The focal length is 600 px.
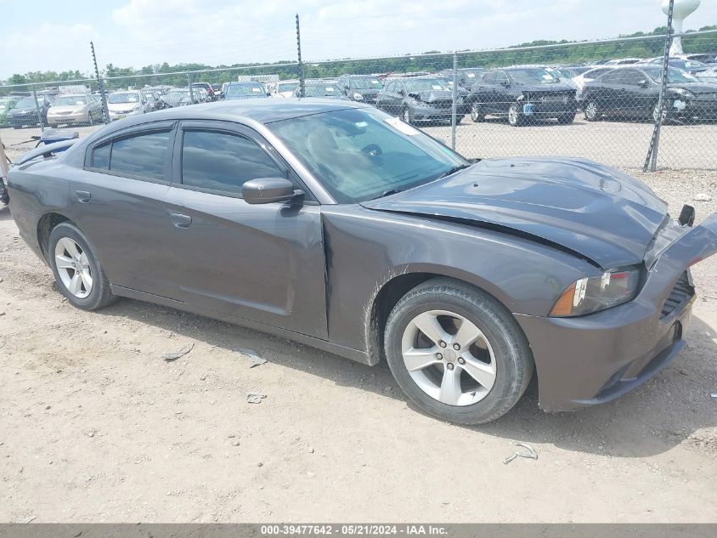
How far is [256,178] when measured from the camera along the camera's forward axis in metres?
3.56

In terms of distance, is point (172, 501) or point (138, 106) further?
point (138, 106)

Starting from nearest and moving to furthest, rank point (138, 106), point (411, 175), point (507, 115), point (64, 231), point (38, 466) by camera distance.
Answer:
1. point (38, 466)
2. point (411, 175)
3. point (64, 231)
4. point (507, 115)
5. point (138, 106)

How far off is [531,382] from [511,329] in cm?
51

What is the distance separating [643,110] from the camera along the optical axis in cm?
1458

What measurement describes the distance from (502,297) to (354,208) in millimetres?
972

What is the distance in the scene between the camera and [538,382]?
2868 millimetres

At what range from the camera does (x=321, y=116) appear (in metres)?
3.98

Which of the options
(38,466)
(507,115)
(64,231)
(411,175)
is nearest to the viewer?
(38,466)

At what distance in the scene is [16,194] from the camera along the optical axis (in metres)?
5.07

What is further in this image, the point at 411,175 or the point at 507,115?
the point at 507,115

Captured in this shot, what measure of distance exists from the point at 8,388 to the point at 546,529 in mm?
3322

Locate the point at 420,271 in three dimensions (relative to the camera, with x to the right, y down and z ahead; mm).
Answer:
(313, 13, 3020)

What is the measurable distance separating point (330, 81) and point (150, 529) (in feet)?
58.9

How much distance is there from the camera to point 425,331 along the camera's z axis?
3100 millimetres

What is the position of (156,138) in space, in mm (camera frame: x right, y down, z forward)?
(-1398, -907, 4175)

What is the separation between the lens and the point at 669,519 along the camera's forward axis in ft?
7.97

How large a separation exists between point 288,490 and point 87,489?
972 millimetres

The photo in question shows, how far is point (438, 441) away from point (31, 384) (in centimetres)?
265

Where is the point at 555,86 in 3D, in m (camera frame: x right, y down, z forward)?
(5.03, -4.67, 15.42)

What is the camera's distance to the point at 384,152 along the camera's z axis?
3906 millimetres

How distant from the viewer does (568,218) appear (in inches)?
118
